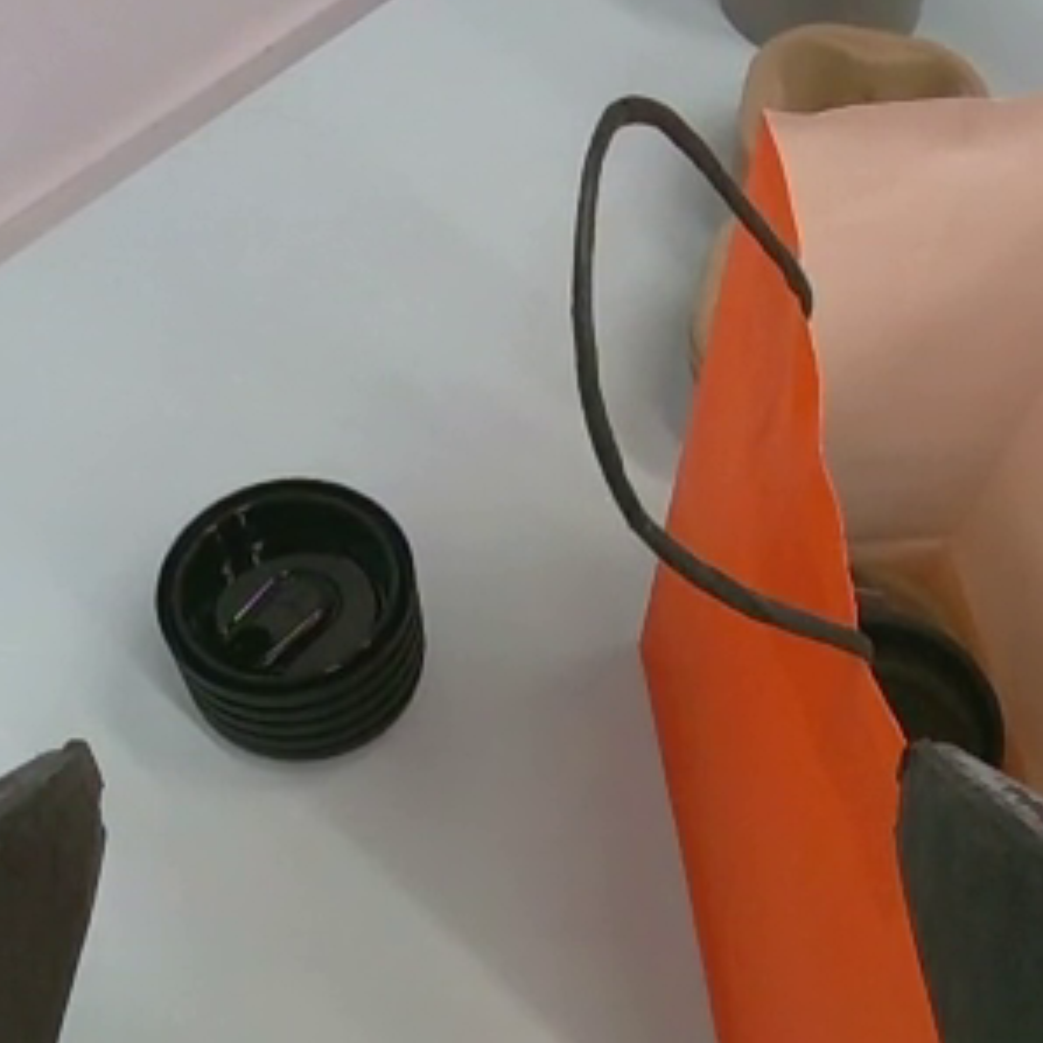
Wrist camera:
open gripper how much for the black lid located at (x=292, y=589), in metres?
Side to side, the width of the black lid located at (x=292, y=589) is about 0.090 m.

